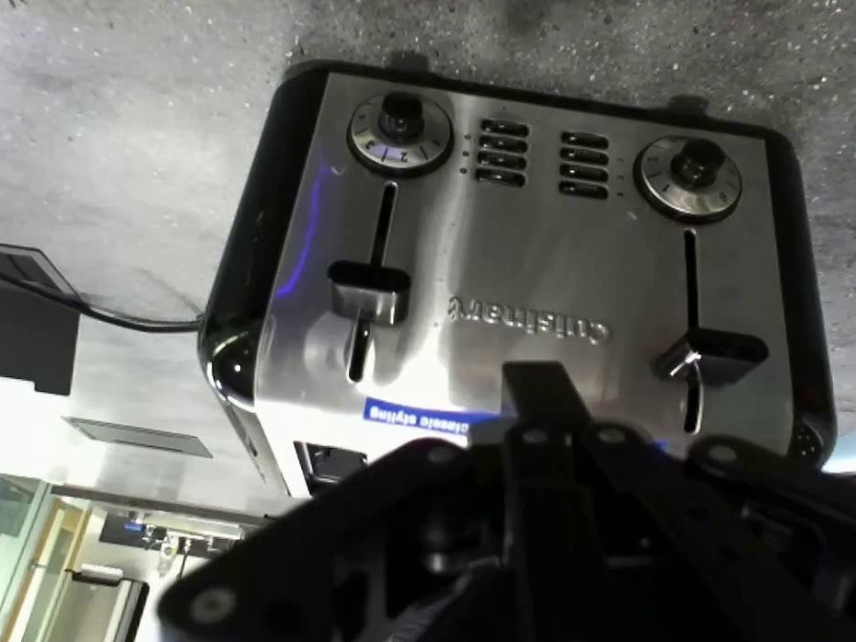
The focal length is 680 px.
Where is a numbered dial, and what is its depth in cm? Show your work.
Position in the image: (400, 127)
Edges: (349, 133), (451, 133)
Span in pixels = 451 − 349 = 102 px
Actual span ≈ 4.9 cm
Distance from the camera = focal length × actual span / span in pixels = 680 × 4.9 / 102 = 32.7 cm
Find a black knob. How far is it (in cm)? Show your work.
Position in the image: (699, 159)
Edges: (680, 181), (717, 145)
Span in pixels = √((717 − 680)² + (181 − 145)²) = 52 px
Actual span ≈ 2.4 cm
Distance from the camera = focal length × actual span / span in pixels = 680 × 2.4 / 52 = 31.4 cm
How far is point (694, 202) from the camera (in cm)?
31.3
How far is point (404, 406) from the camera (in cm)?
27.2
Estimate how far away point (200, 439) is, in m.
1.092
